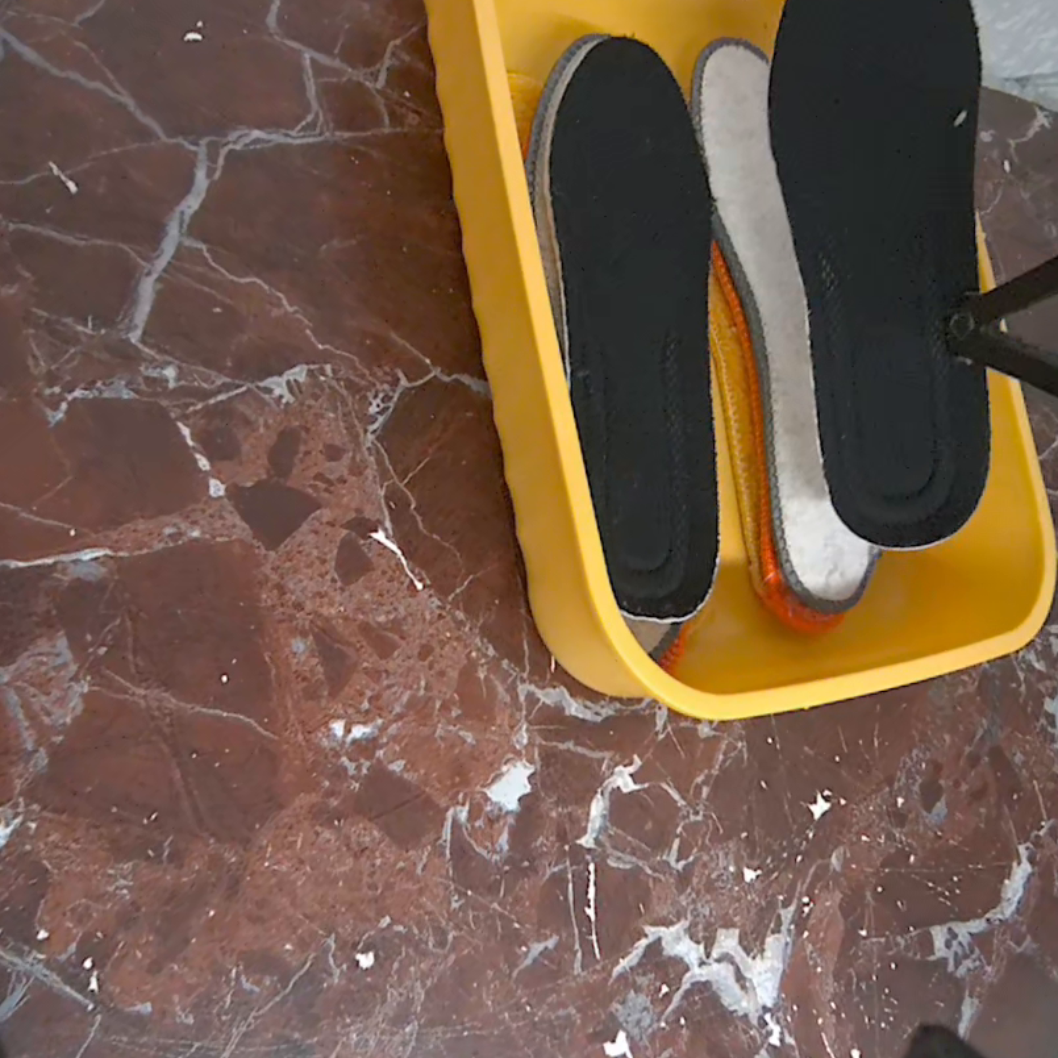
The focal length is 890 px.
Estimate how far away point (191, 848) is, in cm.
28.3
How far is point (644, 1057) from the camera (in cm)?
33.8
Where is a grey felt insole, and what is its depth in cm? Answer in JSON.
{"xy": [775, 338], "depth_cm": 39.5}
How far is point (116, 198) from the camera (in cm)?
31.1
